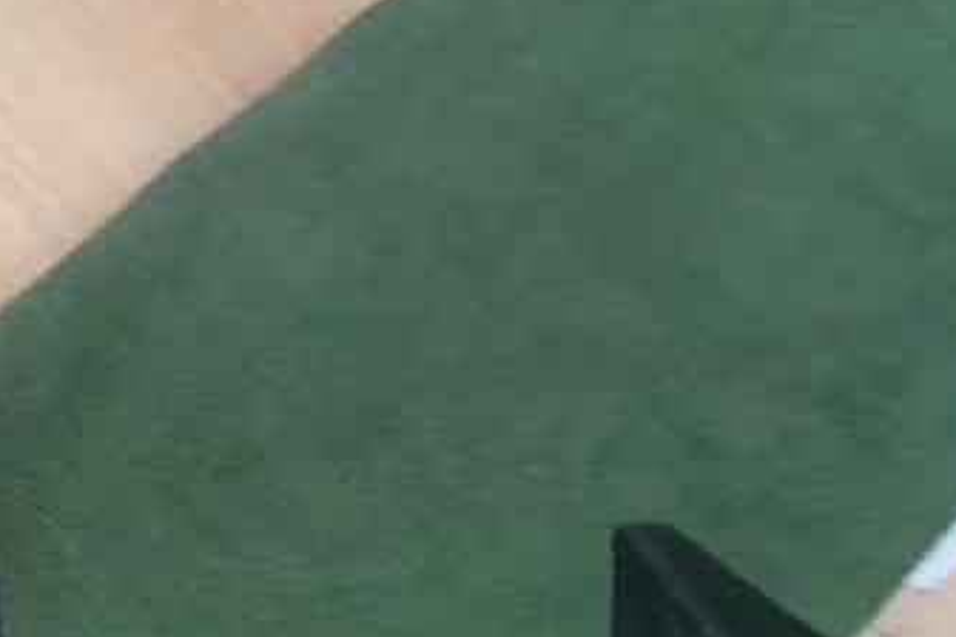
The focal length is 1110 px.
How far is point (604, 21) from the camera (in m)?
0.284
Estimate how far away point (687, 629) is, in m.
0.093
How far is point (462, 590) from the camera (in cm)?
24.9
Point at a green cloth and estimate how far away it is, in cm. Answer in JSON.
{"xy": [721, 203], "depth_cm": 27.5}
